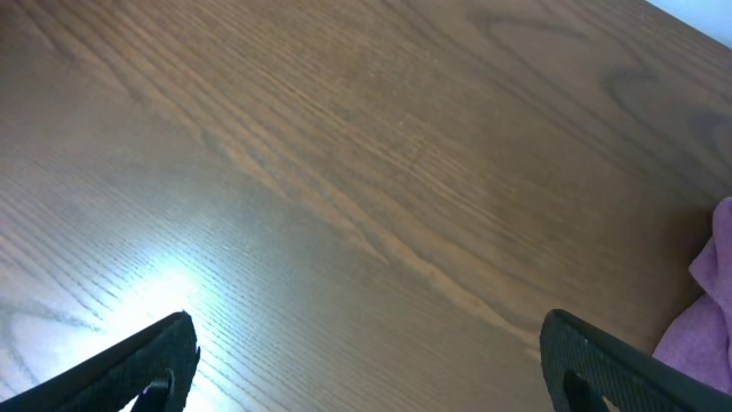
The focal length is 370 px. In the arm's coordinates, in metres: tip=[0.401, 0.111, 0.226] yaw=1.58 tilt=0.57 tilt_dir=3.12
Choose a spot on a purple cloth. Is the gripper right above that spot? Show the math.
Purple cloth: at (692, 349)
Where the gripper would land: (358, 282)
Error right in the image ≈ 0.284 m
Error up in the image ≈ -0.056 m
Image right, in the arm's axes = (cos(yaw), sin(yaw)) = (cos(1.58), sin(1.58)) = (-0.009, 1.000)
Image up, in the arm's axes = (-sin(yaw), cos(yaw)) = (-1.000, -0.009)
Move = error right × image right + error up × image up = 0.284 × (-0.009, 1.000) + (-0.056) × (-1.000, -0.009) = (0.053, 0.285) m
Target = tip + move = (0.401, 0.111) + (0.053, 0.285) = (0.454, 0.396) m
Distance to move = √(0.053² + 0.285²) = 0.290 m
Lined up (within 0.02 m)? 0.290 ≥ 0.02, so no
